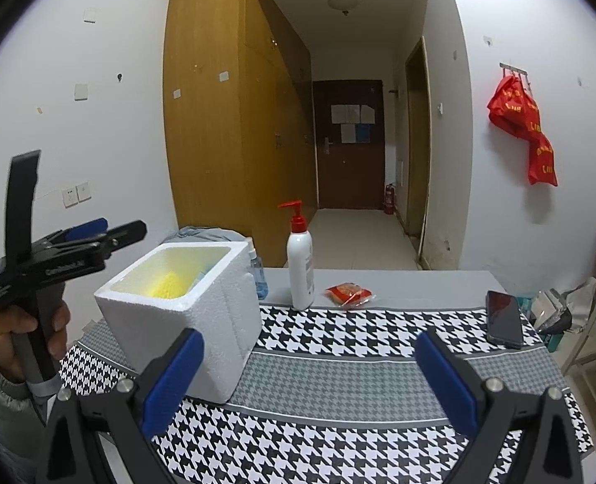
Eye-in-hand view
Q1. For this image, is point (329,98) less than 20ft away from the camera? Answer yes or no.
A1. Yes.

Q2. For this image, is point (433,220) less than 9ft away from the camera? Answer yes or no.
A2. Yes.

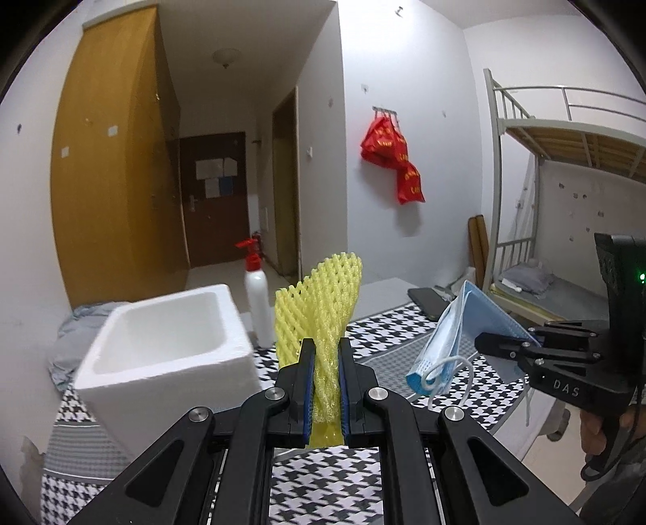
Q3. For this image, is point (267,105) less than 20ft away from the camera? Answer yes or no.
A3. Yes.

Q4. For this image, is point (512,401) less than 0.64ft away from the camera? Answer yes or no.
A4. No.

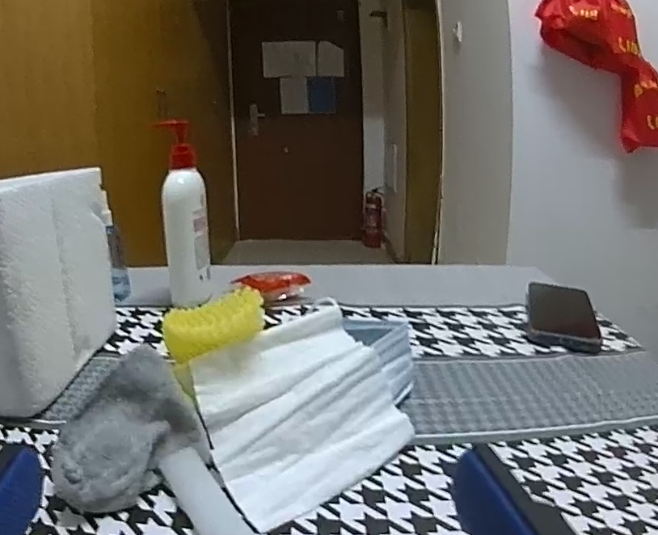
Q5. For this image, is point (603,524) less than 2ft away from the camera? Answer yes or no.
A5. Yes.

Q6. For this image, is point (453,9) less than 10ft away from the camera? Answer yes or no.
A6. Yes.

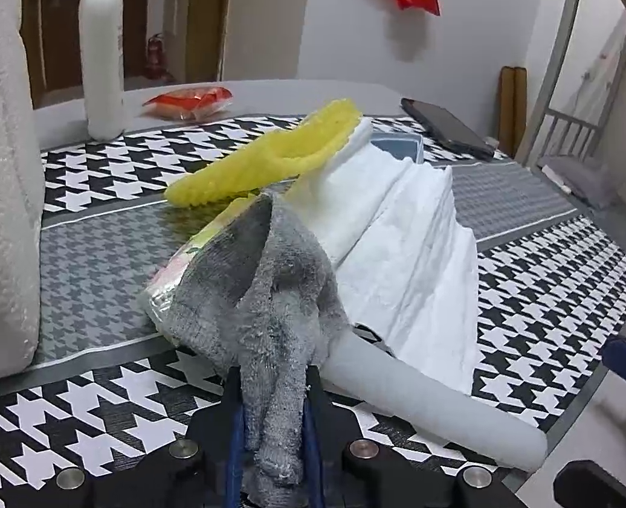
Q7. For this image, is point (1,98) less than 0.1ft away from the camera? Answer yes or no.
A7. No.

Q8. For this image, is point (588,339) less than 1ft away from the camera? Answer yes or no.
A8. Yes.

